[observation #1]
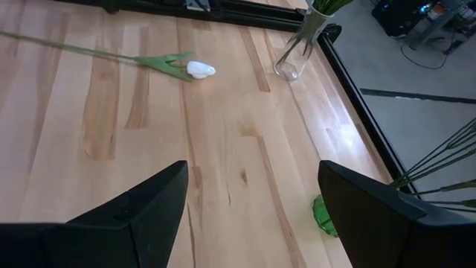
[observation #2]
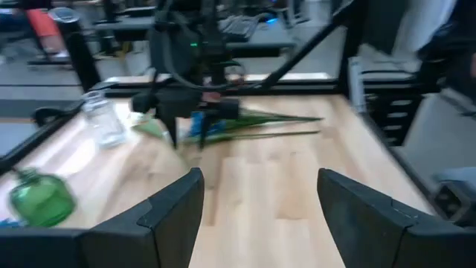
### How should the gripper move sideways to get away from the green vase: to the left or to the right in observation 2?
right

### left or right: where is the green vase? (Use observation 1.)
right

